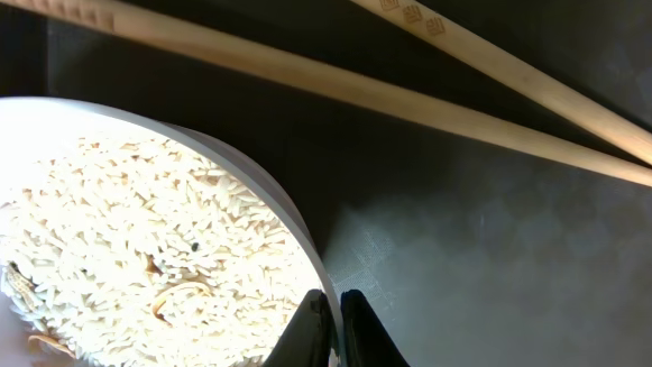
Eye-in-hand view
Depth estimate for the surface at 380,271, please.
12.6 cm
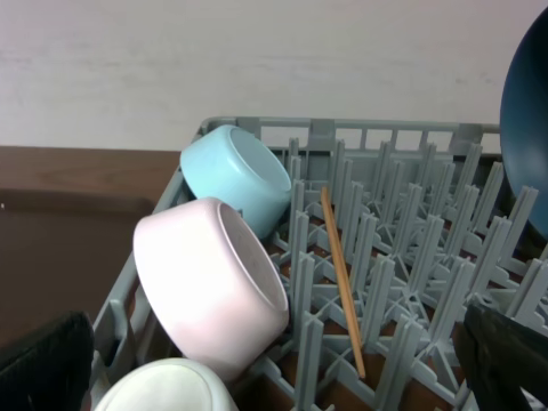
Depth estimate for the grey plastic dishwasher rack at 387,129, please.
48.0 cm
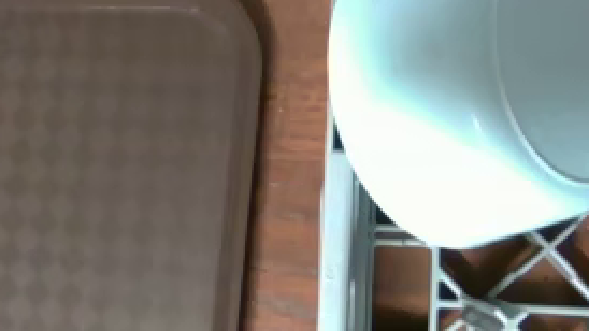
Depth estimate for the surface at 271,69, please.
33.9 cm
